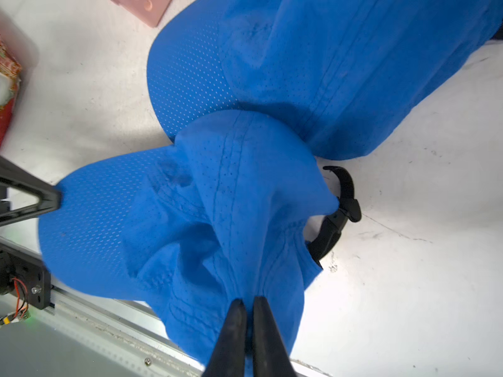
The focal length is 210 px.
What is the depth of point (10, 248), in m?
0.357
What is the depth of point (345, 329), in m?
0.199
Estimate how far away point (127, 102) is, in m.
0.257
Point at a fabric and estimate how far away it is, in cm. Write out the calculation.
Position in the image: (176, 225)
Endpoints: (151, 307), (262, 114)
Size in pixels = sqrt((262 - 151)**2 + (307 - 114)**2) = 223 px
True size ~ 15.5 cm
Depth = focal length * true size / size in pixels = 210 * 15.5 / 223 = 14.6 cm
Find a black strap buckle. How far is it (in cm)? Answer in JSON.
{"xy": [348, 212], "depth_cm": 18.1}
